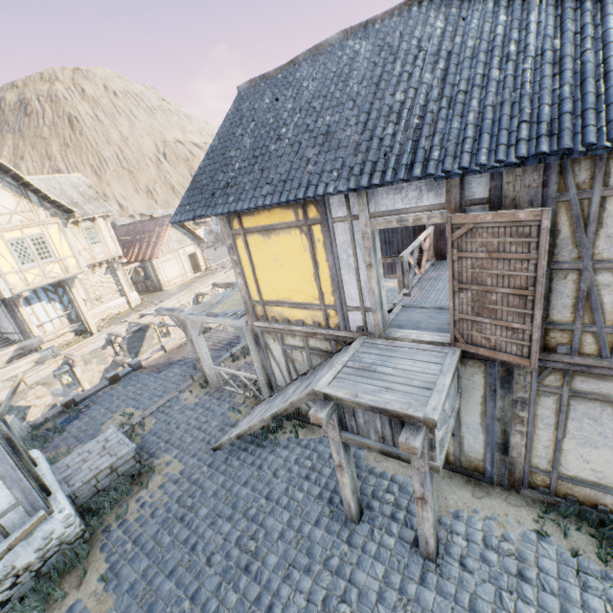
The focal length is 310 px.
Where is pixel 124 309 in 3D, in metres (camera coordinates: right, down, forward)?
(-14.01, 0.26, 23.53)

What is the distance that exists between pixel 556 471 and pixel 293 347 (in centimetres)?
544

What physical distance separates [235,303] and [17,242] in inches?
537

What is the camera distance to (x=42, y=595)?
5.63 m

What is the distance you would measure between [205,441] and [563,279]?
8.86 metres

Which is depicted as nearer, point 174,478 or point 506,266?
point 506,266

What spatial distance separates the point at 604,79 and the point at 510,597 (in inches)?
265

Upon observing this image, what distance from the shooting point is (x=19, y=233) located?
1525 cm

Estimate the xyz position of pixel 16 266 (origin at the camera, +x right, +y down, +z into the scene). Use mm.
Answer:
(-14298, -1962, 15125)

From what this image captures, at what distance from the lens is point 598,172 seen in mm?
3488

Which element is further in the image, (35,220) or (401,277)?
(35,220)

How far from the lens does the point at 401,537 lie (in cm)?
546

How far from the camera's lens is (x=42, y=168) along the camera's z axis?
66062 mm

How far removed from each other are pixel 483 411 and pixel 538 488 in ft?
5.66

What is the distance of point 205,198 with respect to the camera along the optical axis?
6801 mm

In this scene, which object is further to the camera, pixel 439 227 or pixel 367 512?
pixel 439 227

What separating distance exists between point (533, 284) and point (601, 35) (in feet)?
9.40

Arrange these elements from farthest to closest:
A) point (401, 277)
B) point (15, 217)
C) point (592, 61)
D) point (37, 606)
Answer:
point (15, 217)
point (401, 277)
point (37, 606)
point (592, 61)

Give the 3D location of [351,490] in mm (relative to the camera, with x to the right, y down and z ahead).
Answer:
(795, 3290, 5469)

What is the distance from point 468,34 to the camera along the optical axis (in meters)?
4.64

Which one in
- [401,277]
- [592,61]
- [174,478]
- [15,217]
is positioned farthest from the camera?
[15,217]

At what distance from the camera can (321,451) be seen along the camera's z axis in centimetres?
756

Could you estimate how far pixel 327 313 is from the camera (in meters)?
6.59
